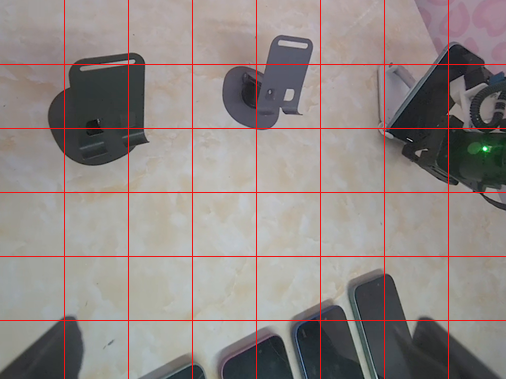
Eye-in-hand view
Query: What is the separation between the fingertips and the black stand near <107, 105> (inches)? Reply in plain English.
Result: The gap from the gripper tips to the black stand near <107, 105> is around 9.0 inches.
